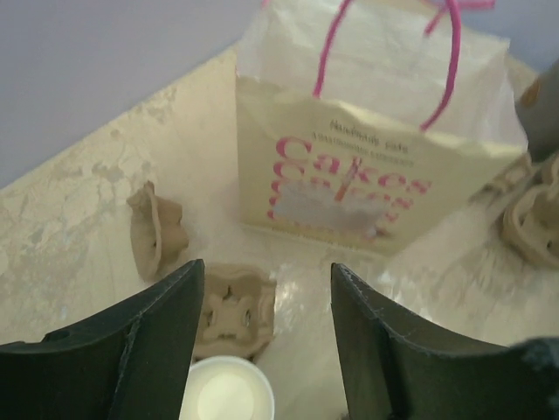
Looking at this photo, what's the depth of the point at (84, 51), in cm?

Its depth is about 43.0 cm.

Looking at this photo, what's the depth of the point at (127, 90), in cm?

Its depth is about 51.8 cm.

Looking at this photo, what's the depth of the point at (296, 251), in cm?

Its depth is about 46.9 cm.

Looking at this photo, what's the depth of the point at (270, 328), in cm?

Its depth is about 37.2 cm.

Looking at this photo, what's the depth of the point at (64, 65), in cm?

Its depth is about 42.3 cm.

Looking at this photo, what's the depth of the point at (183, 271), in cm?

Its depth is about 12.4 cm.

